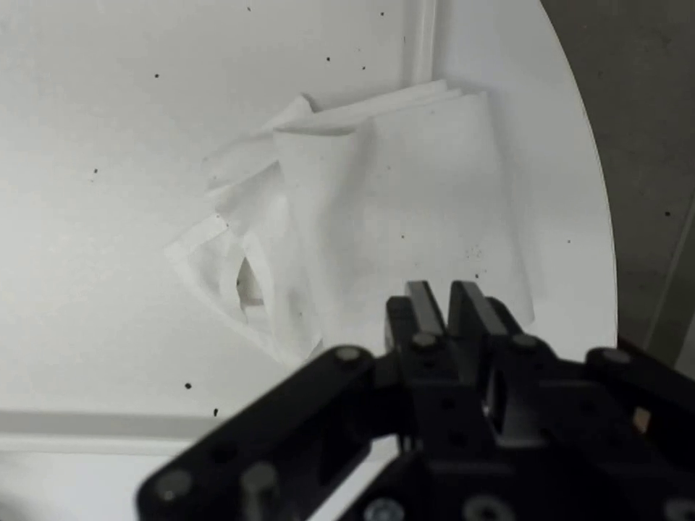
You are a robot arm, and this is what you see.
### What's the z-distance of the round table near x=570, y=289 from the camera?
36.4 centimeters

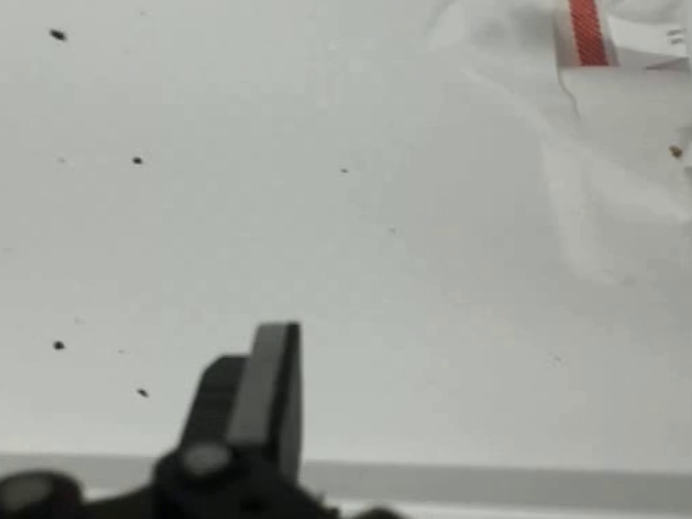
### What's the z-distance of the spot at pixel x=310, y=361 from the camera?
48.8 centimeters

